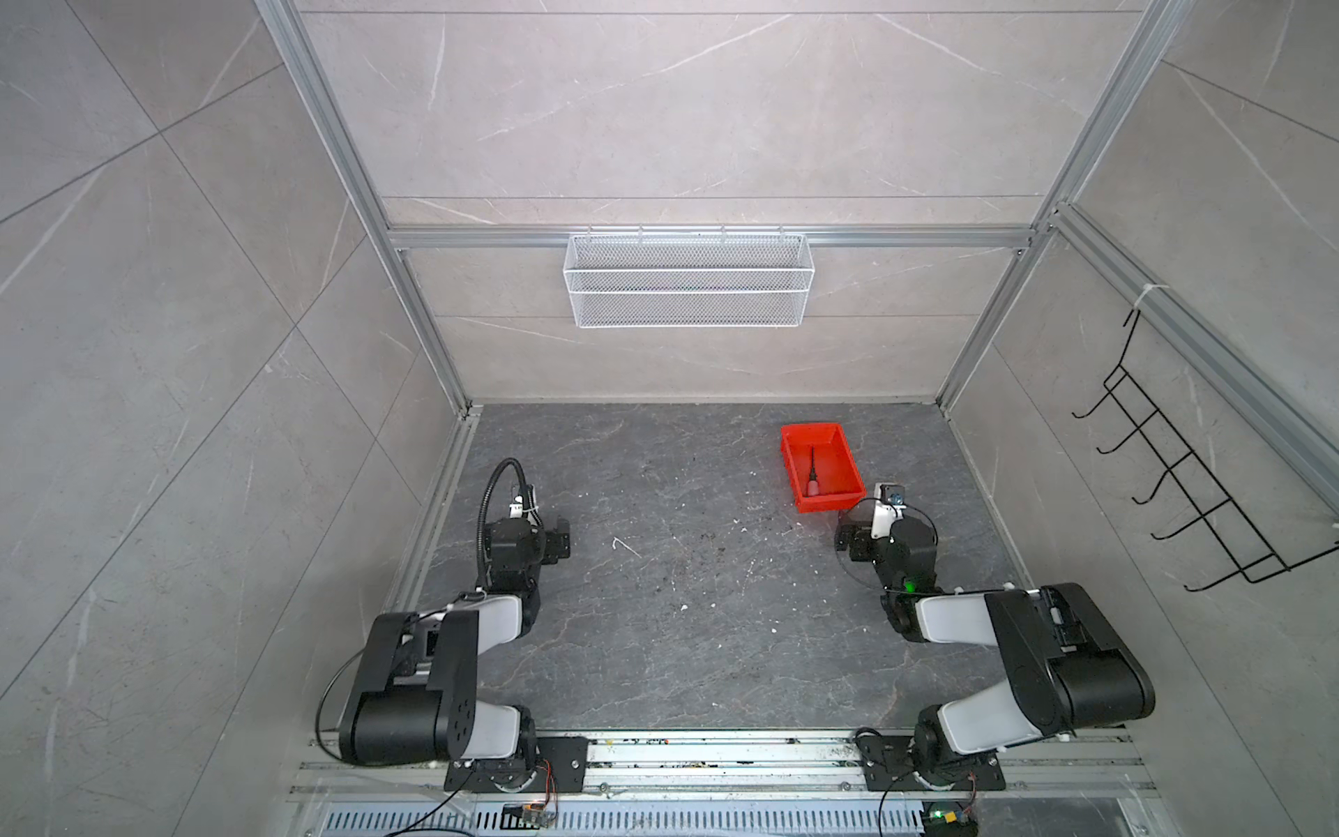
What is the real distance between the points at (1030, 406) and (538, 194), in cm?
101.0
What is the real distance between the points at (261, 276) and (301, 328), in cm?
8.6
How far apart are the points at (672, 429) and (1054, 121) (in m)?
0.863
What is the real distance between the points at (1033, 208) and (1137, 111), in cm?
17.8
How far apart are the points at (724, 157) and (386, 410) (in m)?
0.765
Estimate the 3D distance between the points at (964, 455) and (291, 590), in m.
1.333
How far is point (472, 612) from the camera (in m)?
0.492
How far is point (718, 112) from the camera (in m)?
0.793
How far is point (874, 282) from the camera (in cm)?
103.7
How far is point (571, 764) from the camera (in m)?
0.741
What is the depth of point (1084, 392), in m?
0.871
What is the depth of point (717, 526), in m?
1.015
